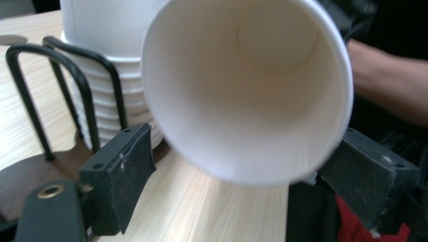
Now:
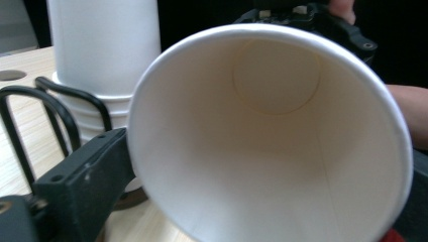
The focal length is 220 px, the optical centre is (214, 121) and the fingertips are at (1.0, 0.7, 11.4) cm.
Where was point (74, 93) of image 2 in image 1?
[83, 53]
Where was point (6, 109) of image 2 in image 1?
[18, 70]
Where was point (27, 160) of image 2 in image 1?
[40, 123]
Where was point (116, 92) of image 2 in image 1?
[126, 53]
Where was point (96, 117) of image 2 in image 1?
[106, 80]
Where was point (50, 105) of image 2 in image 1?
[61, 63]
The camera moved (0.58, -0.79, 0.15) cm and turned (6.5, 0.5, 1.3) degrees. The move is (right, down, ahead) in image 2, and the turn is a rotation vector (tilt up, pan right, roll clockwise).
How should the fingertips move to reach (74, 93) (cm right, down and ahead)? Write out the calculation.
In image 1: (83, 53)
Lens distortion: small
Corrected for the turn = (83, 53) rotated by (-6.5, -0.5, -1.3) degrees = (83, 82)
Disparity in y = 82 - 93 = -11 px
Pixels from centre = 82 - 121 = -39 px
Depth = (focal length × move down - pixels from centre × move ahead) / disparity = (220 × (-0.79) - (-39) × 0.15) / (-11) = (-173.8 - (-5.85)) / (-11) = -167.95 / (-11) = 15.3 cm
Right of the camera ≈ -9.9 cm
Down from the camera ≈ -2.0 cm
From the fingertips = (right, down, depth) - fingertips = (-9.9, -2.0, 15.3) - (1.0, 0.7, 11.4) = (-10.9, -2.7, 3.9) cm
If I closed now, would that point be between the fingertips? no
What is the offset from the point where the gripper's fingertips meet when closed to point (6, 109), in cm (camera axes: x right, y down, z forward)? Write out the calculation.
In image 1: (18, 70)
Lens distortion: small
Corrected for the turn = (18, 70) rotated by (-6.5, -0.5, -1.3) degrees = (17, 100)
Disparity in x = 17 - 6 = 11 px
Pixels from centre = 17 - 214 = -197 px
Depth = (focal length × move right - pixels from centre × move ahead) / disparity = (220 × 0.58 - (-197) × 0.15) / 11 = (127.6 - (-29.55)) / 11 = 157.15 / 11 = 14.3 cm
Right of the camera = (x - centre x) × depth / focal length = (6 - 214) × 14.3 / 220 = -13.5 cm
Down from the camera = (y - centre y) × depth / focal length = (109 - 121) × 14.3 / 220 = -0.8 cm
From the fingertips = (right, down, depth) - fingertips = (-13.5, -0.8, 14.3) - (1.0, 0.7, 11.4) = (-14.5, -1.5, 2.9) cm
If I closed now, would that point be between the fingertips? no
